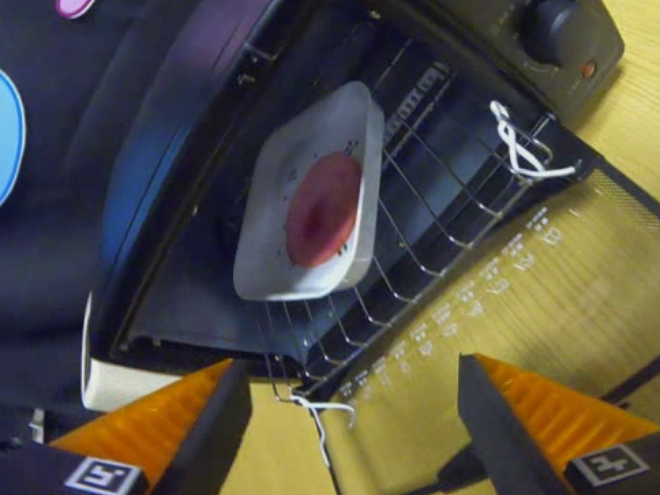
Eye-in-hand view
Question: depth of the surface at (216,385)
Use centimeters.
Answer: 14.0 cm

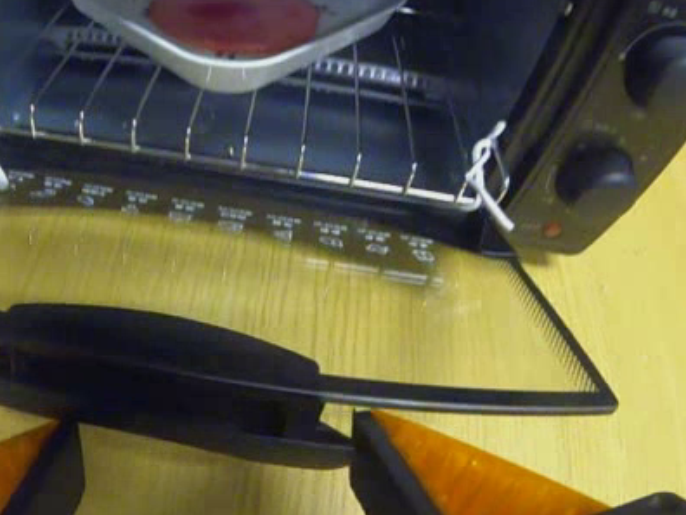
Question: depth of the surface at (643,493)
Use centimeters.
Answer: 21.5 cm

